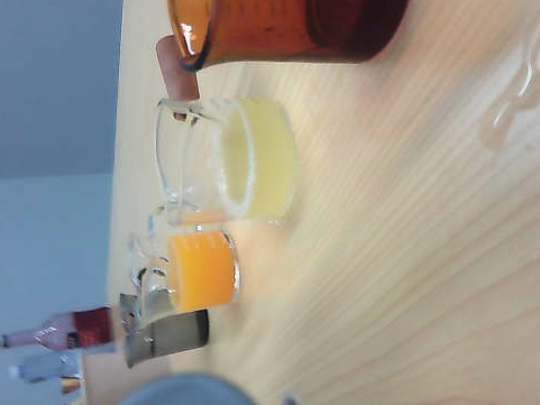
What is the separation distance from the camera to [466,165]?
13.9cm

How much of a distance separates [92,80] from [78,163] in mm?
582

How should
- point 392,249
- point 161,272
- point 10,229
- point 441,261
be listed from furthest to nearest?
point 10,229 → point 161,272 → point 392,249 → point 441,261

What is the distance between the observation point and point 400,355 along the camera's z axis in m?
0.175

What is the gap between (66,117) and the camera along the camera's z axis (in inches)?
91.91

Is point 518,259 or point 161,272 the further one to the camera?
point 161,272

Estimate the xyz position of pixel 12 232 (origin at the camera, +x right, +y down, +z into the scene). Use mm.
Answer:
(-1212, 144, 2446)

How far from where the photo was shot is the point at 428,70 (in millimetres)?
150

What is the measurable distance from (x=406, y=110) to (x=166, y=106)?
0.414 ft

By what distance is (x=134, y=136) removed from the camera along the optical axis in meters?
0.678

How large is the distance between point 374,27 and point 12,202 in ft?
8.889

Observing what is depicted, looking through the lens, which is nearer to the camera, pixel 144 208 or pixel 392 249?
pixel 392 249

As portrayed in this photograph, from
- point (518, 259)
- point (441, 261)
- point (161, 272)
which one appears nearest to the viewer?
point (518, 259)

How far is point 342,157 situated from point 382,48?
46mm

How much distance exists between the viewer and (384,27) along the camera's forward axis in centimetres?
15.9

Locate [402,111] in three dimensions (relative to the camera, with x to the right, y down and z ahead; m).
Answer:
(0.042, -0.029, 0.163)

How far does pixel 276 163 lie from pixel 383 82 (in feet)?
0.243

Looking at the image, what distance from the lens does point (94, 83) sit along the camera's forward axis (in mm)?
2206

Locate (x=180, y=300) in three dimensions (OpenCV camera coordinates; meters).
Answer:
(-0.056, 0.061, 0.317)

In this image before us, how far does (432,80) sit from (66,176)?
2798mm

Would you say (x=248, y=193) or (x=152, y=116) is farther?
(x=152, y=116)

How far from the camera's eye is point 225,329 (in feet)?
1.218

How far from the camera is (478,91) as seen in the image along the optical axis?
13.3cm
